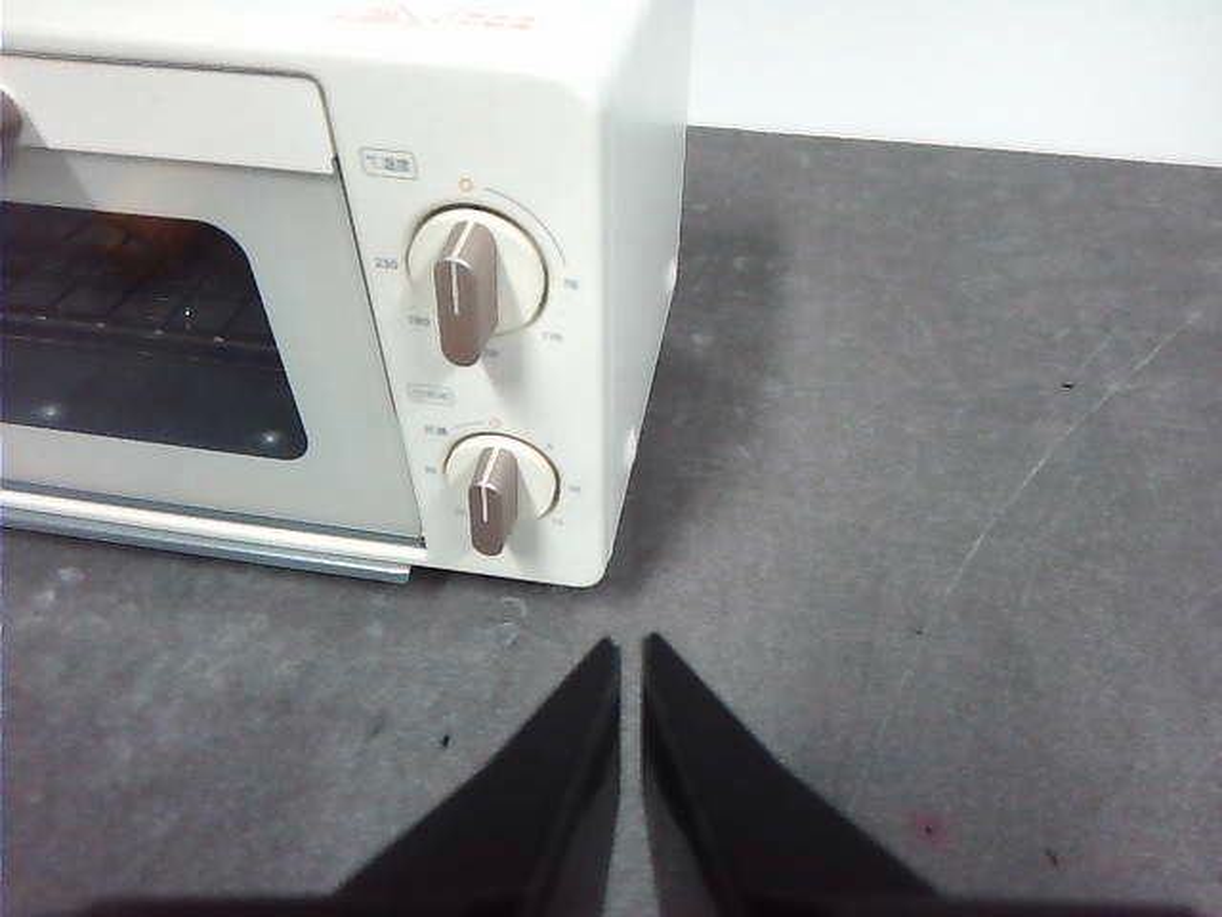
Operator: In terms of width, is the knob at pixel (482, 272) larger than 10 mm?
Robot: Yes.
Operator: Measured from the camera's view, what's the offset of the knob at pixel (482, 272) from the cream oven at pixel (340, 268) in left/right, up/down and forward/back? Roughly is fine.
Robot: Right by 41 mm, down by 6 mm, back by 23 mm.
